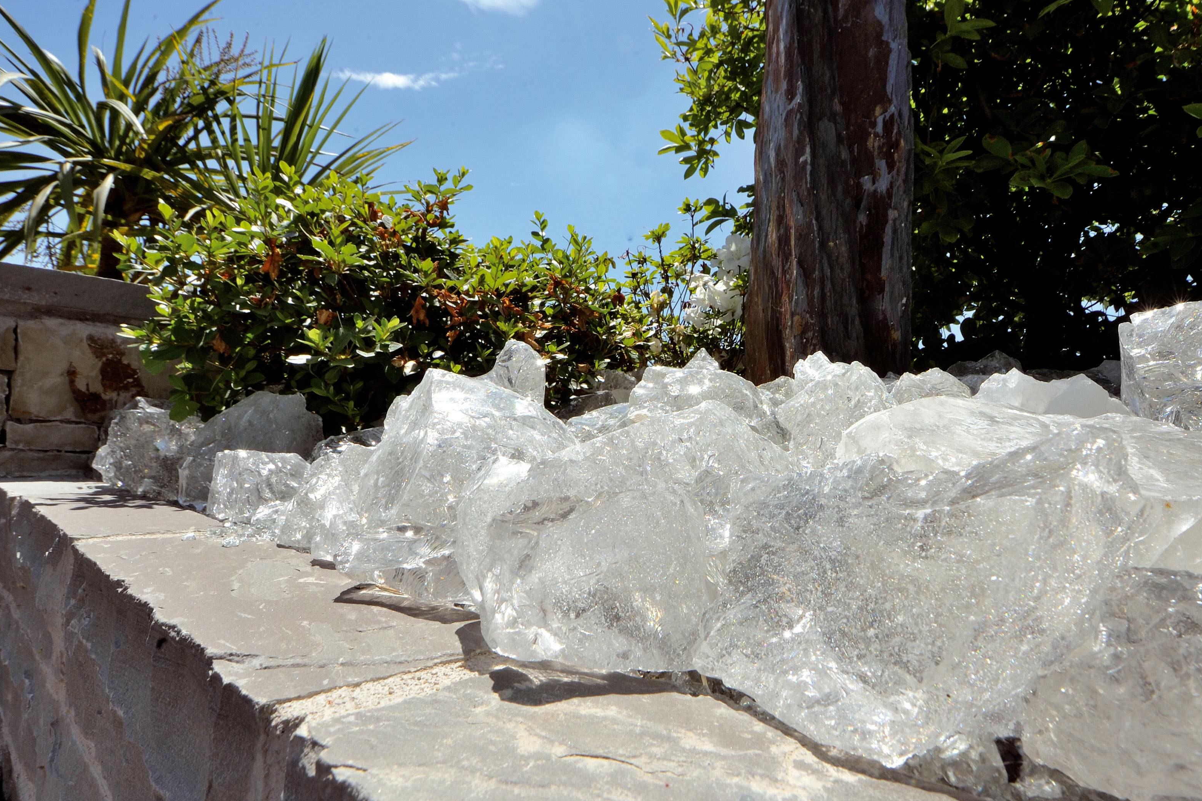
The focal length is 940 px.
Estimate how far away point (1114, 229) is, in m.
1.267
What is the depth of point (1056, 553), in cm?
43.4
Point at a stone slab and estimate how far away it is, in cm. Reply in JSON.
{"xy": [269, 615], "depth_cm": 59.5}
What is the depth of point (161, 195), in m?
1.965
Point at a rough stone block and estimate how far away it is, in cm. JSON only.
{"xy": [77, 372], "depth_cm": 142.2}
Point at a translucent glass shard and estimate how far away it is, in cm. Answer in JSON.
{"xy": [918, 591], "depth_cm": 45.7}
